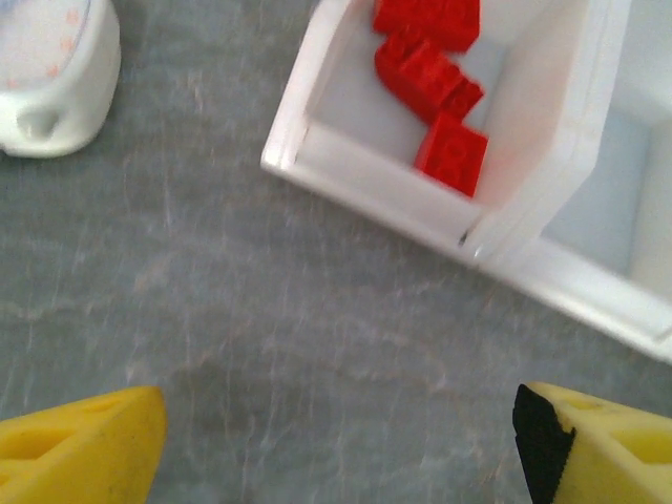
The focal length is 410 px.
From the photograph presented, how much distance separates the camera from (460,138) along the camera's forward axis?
0.741 feet

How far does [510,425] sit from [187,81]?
25.7cm

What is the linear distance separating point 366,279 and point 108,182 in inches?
5.49

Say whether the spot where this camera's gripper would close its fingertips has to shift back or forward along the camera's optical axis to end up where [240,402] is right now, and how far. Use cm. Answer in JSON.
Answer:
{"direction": "forward", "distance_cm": 10.0}

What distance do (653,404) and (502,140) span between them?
7.23 inches

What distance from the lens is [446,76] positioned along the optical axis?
0.774 feet

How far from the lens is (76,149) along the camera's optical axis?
202mm

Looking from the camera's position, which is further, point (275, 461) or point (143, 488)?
point (275, 461)

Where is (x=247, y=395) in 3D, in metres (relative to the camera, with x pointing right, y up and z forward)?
(-0.040, -0.067, 0.195)

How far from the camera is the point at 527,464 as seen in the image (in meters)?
0.087

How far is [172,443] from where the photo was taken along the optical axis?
0.183m

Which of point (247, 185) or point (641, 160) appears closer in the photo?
point (247, 185)

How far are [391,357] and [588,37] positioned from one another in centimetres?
18.1

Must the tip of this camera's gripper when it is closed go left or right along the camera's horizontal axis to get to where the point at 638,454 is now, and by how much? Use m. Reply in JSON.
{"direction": "right", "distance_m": 0.051}

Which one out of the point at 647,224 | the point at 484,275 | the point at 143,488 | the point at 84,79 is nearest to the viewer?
the point at 143,488

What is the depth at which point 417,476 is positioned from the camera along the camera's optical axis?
20.4 cm

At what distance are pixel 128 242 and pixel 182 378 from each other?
7.0 cm

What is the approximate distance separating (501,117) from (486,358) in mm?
139

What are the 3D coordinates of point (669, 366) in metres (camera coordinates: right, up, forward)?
(0.210, -0.071, 0.254)

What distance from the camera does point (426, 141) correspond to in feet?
0.761

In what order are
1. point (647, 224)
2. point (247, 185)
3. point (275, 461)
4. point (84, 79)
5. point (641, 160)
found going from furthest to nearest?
1. point (641, 160)
2. point (647, 224)
3. point (247, 185)
4. point (275, 461)
5. point (84, 79)

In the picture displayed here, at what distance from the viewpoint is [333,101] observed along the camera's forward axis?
239 millimetres

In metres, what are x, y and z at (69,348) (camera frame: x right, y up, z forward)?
(-0.116, -0.042, 0.182)

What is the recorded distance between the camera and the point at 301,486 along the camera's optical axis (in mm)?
191

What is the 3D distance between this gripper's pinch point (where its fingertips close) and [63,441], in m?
0.052

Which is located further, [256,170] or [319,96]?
[256,170]

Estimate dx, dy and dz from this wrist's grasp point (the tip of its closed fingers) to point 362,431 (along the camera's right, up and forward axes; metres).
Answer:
(0.015, -0.053, 0.110)
